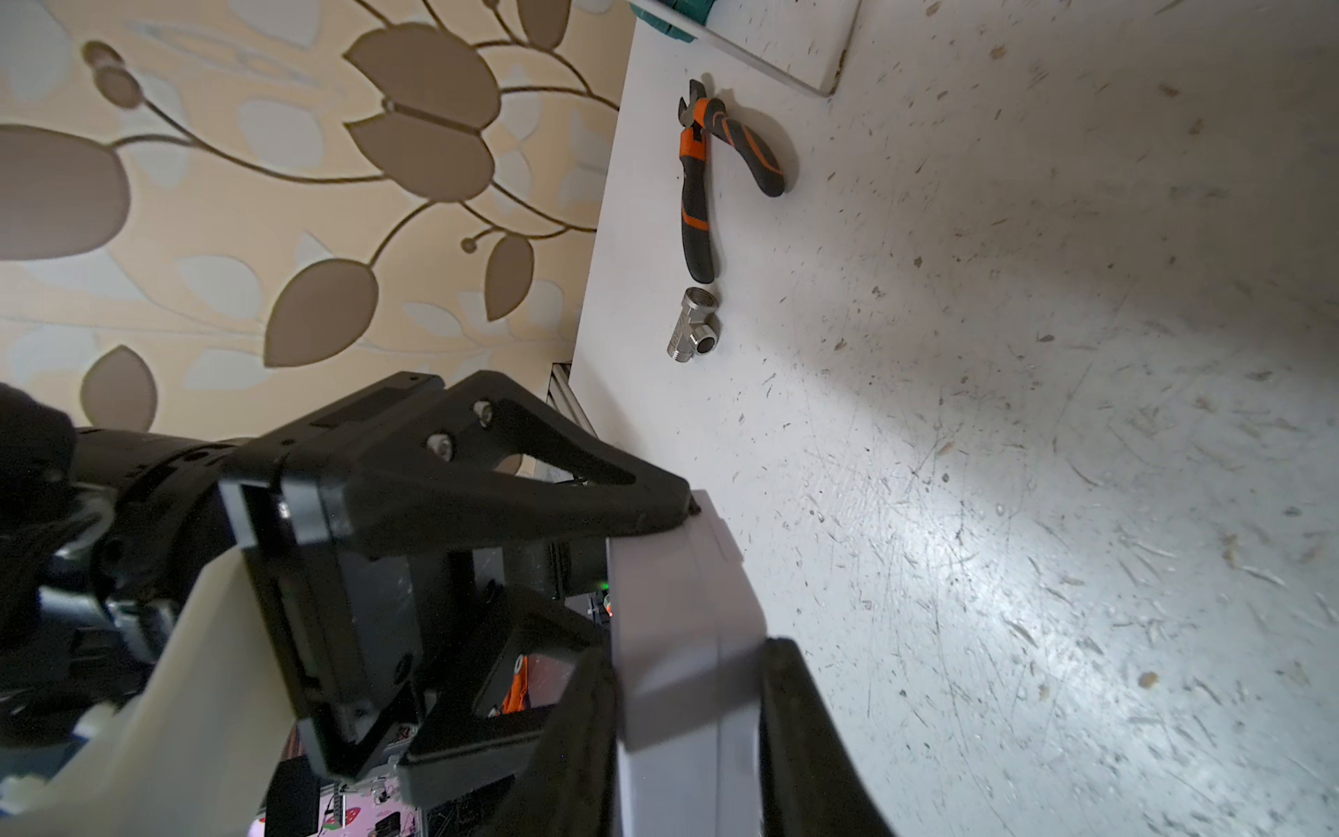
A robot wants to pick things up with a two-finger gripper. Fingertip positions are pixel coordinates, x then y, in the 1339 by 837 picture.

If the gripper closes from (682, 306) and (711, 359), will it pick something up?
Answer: Yes

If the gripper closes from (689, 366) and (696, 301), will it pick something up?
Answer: No

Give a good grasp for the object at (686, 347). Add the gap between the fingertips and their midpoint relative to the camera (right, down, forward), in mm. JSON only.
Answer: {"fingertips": [[678, 305], [716, 360]], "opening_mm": 65, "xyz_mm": [11, -55, 348]}

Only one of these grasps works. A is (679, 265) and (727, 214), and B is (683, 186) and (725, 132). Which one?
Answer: A

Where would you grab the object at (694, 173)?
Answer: [[681, 247], [721, 202]]

